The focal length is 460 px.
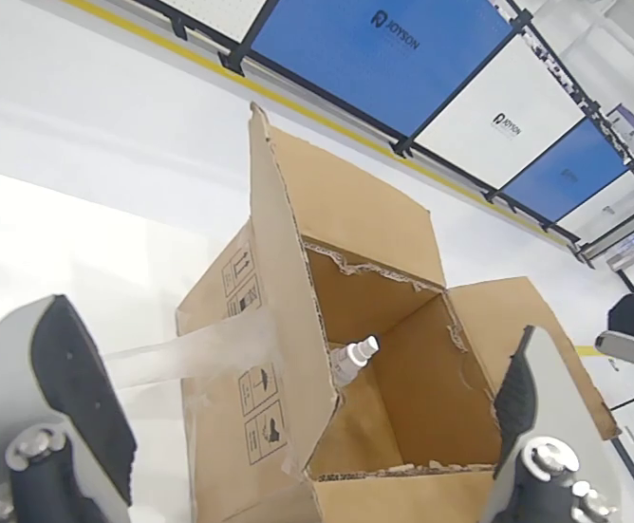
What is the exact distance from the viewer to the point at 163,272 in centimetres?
53.1

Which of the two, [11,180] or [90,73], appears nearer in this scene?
[11,180]

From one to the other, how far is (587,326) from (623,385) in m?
0.519

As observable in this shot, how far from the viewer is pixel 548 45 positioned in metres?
2.938

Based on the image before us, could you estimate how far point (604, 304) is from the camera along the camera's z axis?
4.366 m

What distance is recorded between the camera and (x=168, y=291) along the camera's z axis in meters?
0.517

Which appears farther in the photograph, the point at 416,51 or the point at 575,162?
the point at 575,162

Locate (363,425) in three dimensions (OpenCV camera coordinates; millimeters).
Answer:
(60, 212, 569)

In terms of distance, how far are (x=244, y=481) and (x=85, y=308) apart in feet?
0.781

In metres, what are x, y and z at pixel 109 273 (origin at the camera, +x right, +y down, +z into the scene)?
(-0.225, 0.013, 0.482)

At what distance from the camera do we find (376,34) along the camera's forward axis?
2563 millimetres

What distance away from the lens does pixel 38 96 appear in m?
1.483

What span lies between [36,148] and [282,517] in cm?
139.2

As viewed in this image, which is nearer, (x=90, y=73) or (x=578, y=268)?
(x=90, y=73)

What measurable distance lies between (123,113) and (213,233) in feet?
1.893

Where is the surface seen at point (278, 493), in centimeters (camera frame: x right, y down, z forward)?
(-2.7, 16.4, 30.4)

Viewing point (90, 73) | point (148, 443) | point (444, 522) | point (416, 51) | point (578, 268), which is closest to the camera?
point (444, 522)

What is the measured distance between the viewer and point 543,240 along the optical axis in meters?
4.295

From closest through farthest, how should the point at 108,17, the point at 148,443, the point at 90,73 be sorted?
the point at 148,443
the point at 90,73
the point at 108,17

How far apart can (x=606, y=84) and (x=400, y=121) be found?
3.551m

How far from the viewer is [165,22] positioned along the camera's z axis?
7.542 ft

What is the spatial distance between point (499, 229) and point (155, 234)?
3531 millimetres

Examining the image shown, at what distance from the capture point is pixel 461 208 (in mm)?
3391
